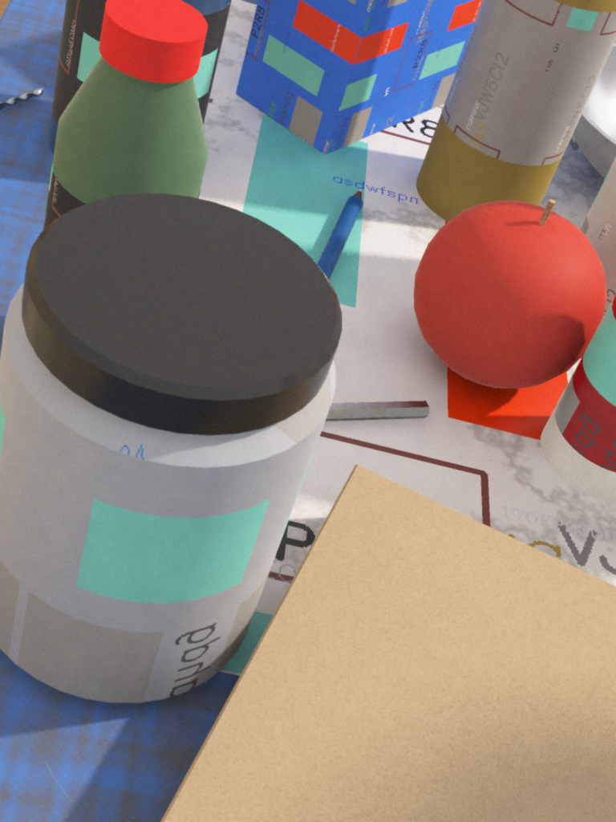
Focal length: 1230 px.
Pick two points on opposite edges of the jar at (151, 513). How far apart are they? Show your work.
Physical span ~ 13.9 cm
Endpoints: (129, 702), (188, 196)
Apparent span = sqrt((188 - 129)**2 + (702 - 196)**2) = 509 px
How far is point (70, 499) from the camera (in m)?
0.291
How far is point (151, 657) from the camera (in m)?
0.329
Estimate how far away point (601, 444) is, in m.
0.449
